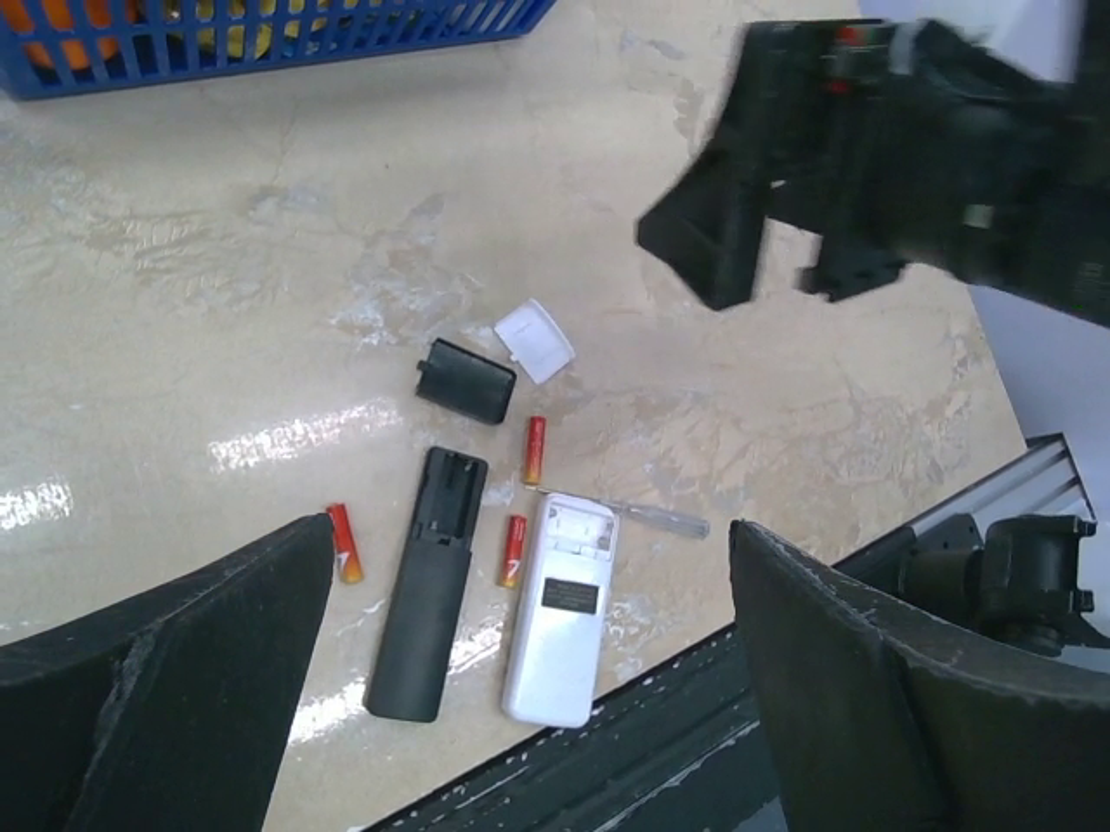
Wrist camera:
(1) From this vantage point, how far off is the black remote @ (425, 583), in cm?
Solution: Roughly 37.5 cm.
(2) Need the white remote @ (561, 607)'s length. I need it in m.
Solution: Roughly 0.135 m.
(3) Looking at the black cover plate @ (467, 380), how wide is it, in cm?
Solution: Roughly 3.9 cm.
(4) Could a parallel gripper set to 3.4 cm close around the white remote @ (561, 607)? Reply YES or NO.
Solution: NO.
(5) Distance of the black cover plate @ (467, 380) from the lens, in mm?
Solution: Roughly 411 mm.
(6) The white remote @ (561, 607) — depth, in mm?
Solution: Roughly 402 mm.
